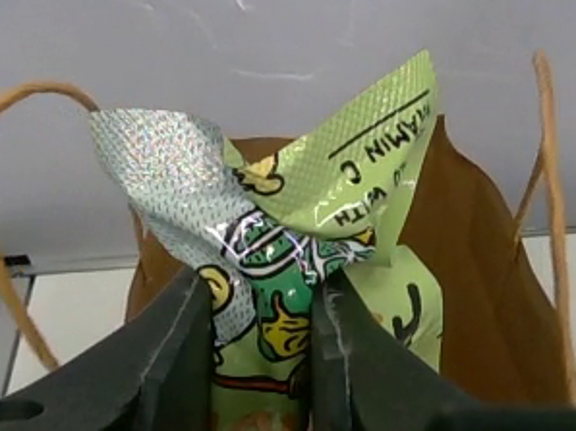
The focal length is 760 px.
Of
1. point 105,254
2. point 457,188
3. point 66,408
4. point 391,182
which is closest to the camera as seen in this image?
point 66,408

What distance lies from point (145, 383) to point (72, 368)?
10mm

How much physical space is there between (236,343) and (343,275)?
2.2 cm

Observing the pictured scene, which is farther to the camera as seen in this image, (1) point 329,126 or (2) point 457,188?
(2) point 457,188

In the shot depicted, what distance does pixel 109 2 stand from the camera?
48.7 centimetres

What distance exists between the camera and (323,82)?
54.0cm

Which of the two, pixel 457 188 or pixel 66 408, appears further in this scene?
pixel 457 188

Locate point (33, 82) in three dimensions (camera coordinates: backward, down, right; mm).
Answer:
(-528, -94, -178)

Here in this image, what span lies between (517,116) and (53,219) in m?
0.382

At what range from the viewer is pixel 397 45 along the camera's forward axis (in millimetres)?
518

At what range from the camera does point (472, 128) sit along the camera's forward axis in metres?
0.575

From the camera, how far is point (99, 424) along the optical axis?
0.071m

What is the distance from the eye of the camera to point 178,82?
53.6 centimetres

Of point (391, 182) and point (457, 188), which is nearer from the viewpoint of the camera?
point (391, 182)

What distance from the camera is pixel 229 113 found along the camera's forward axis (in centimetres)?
55.8

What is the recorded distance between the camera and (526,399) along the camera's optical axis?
266 millimetres

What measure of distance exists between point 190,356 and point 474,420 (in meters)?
0.082

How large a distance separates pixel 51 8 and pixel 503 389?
0.368 metres

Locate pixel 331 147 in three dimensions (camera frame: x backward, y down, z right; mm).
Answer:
(-134, -12, 8)

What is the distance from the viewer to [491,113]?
566mm

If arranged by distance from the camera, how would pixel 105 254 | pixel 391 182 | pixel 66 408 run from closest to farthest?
pixel 66 408, pixel 391 182, pixel 105 254

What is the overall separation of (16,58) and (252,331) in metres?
0.446

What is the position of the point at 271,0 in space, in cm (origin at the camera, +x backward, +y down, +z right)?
(-49.0, -14.0, -1.1)
